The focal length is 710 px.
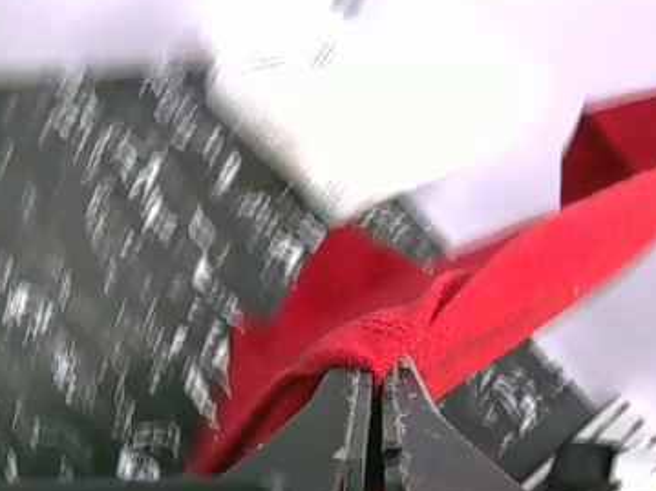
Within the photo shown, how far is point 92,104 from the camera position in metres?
0.916

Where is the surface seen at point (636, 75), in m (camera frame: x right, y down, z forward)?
(0.388, -0.214, 0.870)

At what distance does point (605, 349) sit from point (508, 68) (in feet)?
1.378

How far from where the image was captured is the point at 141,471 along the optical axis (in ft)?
2.072

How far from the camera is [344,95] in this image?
1016 millimetres

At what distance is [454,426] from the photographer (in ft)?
0.318

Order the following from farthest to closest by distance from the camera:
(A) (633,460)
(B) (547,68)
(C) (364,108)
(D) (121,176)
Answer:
(C) (364,108), (B) (547,68), (D) (121,176), (A) (633,460)

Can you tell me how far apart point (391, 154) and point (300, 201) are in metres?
0.162

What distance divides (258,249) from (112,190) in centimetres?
17.8

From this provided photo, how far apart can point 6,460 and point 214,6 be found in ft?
2.197

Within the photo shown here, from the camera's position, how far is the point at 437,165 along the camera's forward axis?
1048 millimetres

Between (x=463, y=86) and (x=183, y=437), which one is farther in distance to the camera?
(x=463, y=86)

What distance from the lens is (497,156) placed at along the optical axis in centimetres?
103.1

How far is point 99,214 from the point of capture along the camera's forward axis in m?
0.805

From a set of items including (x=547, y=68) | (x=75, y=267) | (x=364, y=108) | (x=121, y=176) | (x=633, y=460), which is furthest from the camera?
(x=364, y=108)

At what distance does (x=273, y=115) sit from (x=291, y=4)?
239mm

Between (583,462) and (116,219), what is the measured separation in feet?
1.832

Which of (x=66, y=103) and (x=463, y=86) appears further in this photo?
(x=463, y=86)

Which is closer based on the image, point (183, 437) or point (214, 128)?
point (183, 437)

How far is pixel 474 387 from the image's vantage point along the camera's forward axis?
2.834ft

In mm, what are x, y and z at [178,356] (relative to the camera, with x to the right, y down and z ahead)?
(-149, 112, 725)

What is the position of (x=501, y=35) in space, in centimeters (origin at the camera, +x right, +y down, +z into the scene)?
(24.2, -29.2, 98.5)

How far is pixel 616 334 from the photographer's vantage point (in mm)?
958
